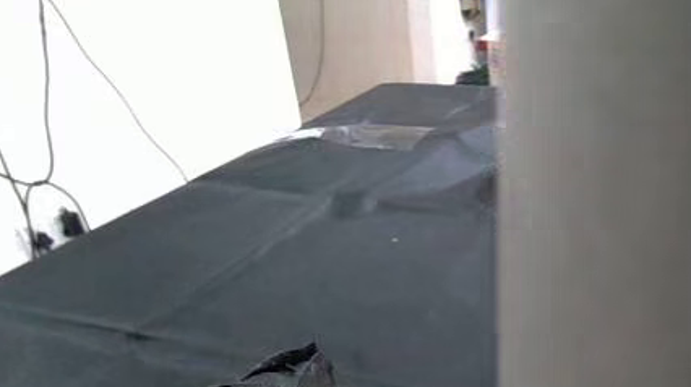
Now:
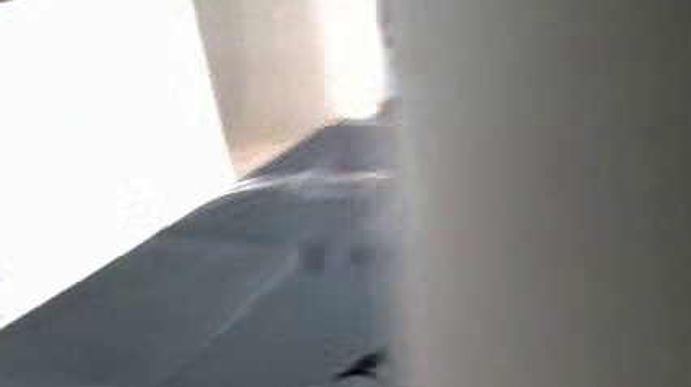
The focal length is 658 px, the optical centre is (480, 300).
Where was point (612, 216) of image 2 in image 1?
out of view
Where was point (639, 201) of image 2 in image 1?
out of view
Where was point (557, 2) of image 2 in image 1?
out of view
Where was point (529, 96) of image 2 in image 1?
out of view
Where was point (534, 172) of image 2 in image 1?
out of view
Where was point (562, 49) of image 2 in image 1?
out of view
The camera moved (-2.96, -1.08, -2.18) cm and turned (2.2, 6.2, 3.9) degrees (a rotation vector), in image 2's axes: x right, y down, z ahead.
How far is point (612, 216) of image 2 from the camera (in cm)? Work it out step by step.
In image 1: out of view, so can't triangulate
Depth by eye ≈ 4.9 cm
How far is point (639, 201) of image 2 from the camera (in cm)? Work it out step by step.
In image 1: out of view, so can't triangulate
Depth by eye ≈ 4.8 cm
